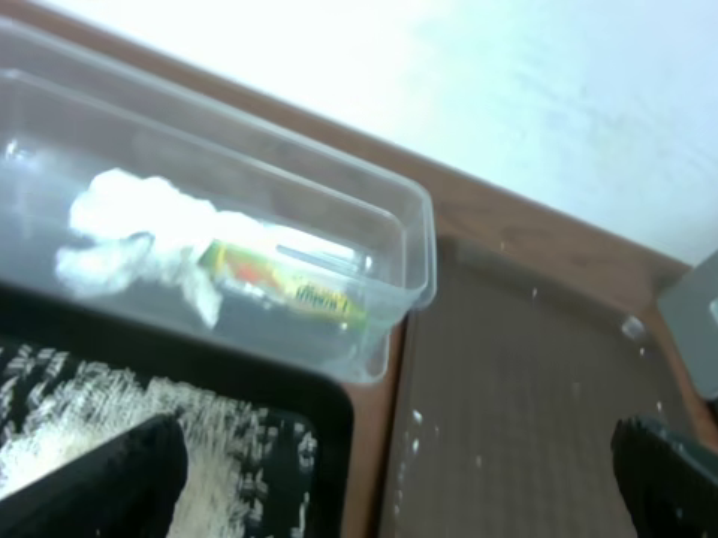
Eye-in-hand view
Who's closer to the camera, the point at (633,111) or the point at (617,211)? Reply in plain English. Comparing how far the point at (633,111) and the point at (617,211) are from the camera, the nearer is the point at (633,111).
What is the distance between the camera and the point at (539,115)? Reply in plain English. In camera coordinates, the point at (539,115) has a depth of 586 mm.
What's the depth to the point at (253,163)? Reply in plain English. The distance from the camera to the point at (253,163) comes out to 380 mm.
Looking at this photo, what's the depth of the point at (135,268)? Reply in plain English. From the viewpoint of this photo, the point at (135,268) is 291 mm away.
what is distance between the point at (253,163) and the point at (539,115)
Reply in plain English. The Euclidean distance from the point at (253,163) to the point at (539,115) measures 383 mm.
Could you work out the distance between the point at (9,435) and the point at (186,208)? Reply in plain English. Between the point at (9,435) and the point at (186,208), the distance is 174 mm.
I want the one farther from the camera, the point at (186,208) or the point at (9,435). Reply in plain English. Between the point at (186,208) and the point at (9,435), the more distant from the lens is the point at (186,208).
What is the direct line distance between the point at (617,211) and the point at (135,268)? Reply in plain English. The point at (135,268) lies at a distance from the point at (617,211) of about 634 mm.
